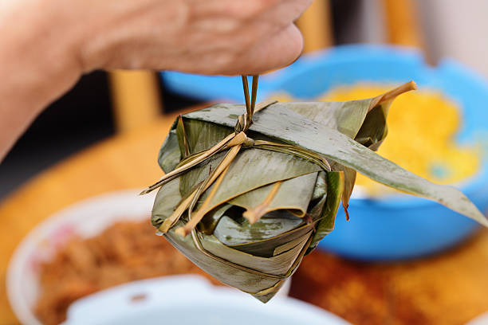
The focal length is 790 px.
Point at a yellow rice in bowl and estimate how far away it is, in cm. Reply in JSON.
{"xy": [416, 135], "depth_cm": 78.3}
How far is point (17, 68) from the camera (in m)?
0.345
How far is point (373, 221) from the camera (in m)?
0.639
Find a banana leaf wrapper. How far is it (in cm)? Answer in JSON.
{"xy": [278, 184], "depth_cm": 31.9}
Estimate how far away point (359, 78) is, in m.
0.909
